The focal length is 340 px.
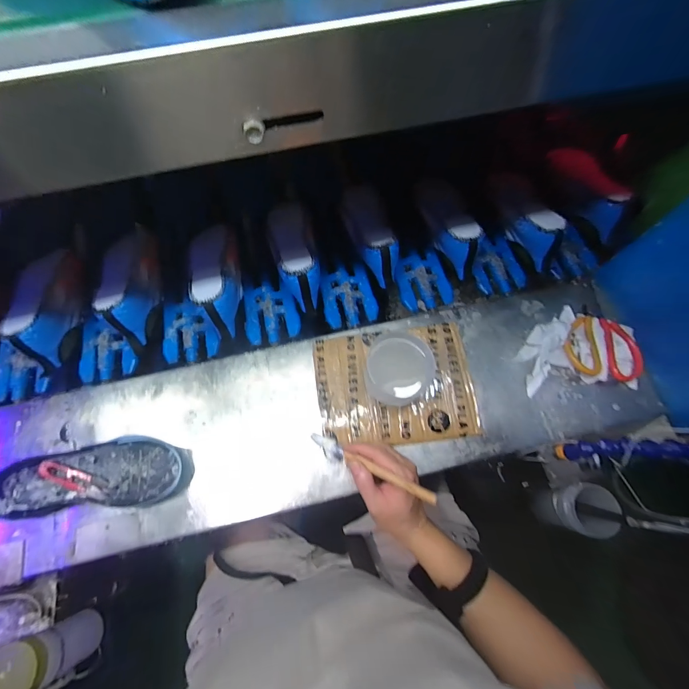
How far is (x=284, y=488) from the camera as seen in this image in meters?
0.480

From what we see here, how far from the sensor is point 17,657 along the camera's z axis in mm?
453

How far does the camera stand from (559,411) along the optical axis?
1.671ft

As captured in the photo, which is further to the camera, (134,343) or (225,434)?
(134,343)

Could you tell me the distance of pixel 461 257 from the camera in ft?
1.888

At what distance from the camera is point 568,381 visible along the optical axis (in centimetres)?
53.1

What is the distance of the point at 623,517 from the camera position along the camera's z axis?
0.495 metres

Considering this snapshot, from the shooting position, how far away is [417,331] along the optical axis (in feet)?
1.777

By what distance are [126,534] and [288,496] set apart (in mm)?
224

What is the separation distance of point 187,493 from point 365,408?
0.279 m

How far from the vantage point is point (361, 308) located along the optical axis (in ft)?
2.021

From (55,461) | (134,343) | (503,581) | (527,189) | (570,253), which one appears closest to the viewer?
(503,581)

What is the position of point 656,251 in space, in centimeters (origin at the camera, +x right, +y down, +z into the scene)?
(43.3, -12.9, 47.2)

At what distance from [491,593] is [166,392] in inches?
20.11

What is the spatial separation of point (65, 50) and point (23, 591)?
64.7 centimetres

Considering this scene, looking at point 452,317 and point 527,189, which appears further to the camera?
point 527,189

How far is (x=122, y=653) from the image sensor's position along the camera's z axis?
3.186ft

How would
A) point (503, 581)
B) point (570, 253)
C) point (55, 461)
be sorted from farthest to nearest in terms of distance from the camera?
1. point (570, 253)
2. point (55, 461)
3. point (503, 581)

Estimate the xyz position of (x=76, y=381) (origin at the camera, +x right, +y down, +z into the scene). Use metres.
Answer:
(-0.455, 0.064, 0.577)

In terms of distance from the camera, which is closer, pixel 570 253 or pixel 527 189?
pixel 570 253

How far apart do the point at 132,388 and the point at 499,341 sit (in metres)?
0.588

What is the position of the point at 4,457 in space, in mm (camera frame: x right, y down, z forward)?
(-502, 167, 502)

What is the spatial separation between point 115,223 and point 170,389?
0.508 m
